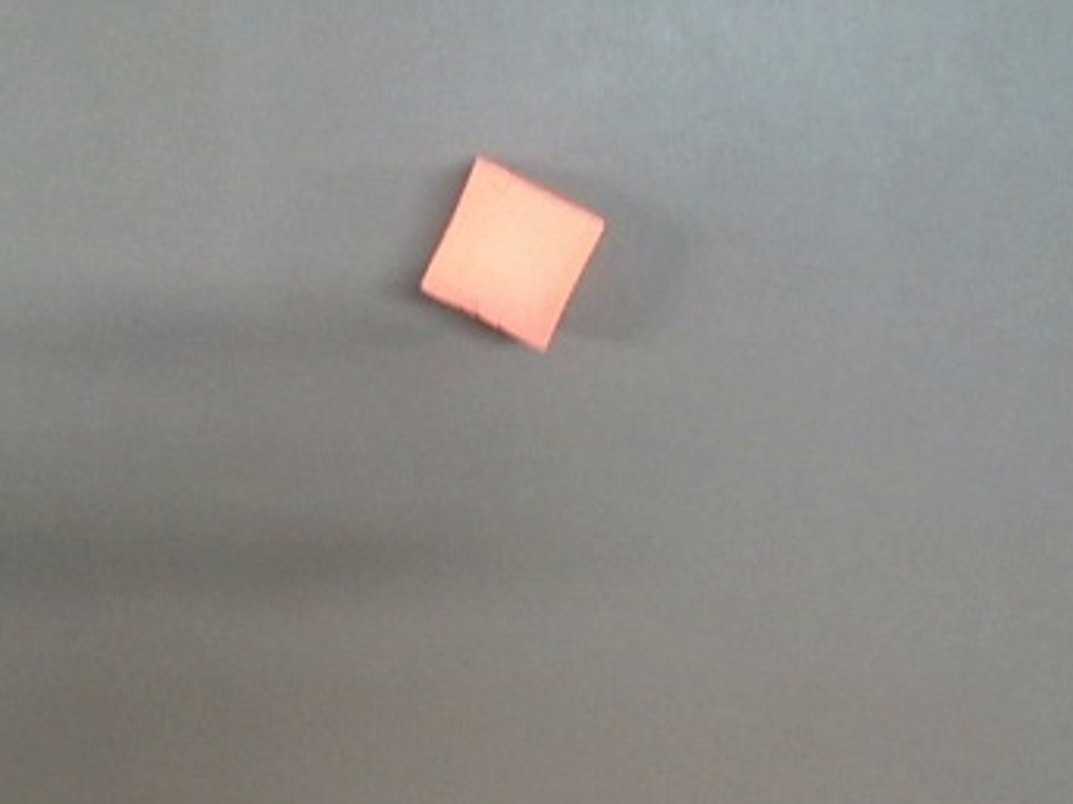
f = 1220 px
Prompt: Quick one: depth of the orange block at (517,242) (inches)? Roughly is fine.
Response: 21 inches.

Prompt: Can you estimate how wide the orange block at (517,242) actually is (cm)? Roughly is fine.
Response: 6 centimeters.

